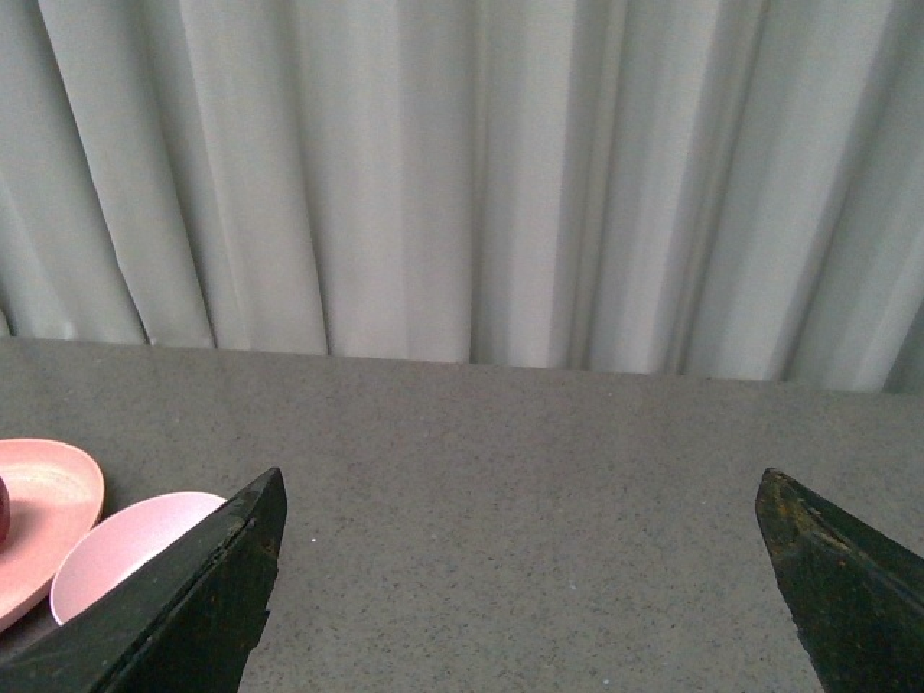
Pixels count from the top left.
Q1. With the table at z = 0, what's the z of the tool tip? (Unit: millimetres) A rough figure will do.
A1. 296

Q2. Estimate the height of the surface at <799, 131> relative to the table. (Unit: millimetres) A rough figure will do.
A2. 274

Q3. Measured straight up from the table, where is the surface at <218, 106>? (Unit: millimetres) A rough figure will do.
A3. 293

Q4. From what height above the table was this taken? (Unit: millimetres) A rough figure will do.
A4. 366

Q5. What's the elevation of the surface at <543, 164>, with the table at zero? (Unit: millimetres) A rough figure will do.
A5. 239

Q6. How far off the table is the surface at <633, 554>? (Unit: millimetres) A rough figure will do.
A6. 0

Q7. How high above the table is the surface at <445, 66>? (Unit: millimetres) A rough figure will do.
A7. 327

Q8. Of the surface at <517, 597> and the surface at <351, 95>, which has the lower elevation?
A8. surface at <517, 597>

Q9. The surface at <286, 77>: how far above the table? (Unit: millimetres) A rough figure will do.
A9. 317

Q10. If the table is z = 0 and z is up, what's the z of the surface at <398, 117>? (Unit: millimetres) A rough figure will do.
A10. 283

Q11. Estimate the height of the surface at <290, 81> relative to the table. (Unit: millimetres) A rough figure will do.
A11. 314

